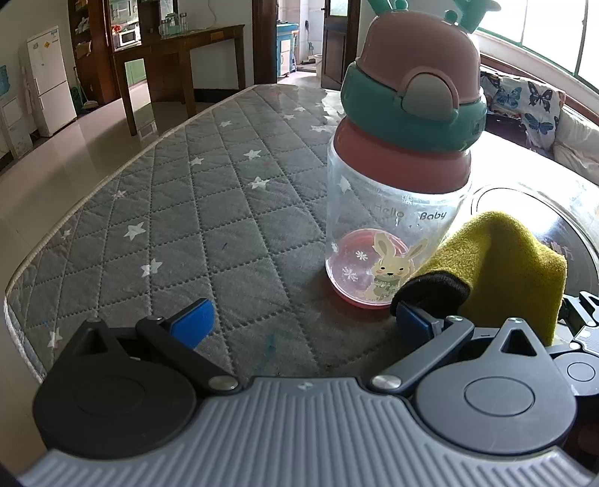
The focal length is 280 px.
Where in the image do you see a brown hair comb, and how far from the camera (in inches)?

I don't see a brown hair comb.

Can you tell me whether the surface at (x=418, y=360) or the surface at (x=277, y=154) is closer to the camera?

The closer one is the surface at (x=418, y=360).

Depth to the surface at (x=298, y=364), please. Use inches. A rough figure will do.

Looks like 7 inches.

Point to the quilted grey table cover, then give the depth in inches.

(x=210, y=210), 11 inches

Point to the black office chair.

The camera can't see the black office chair from here.

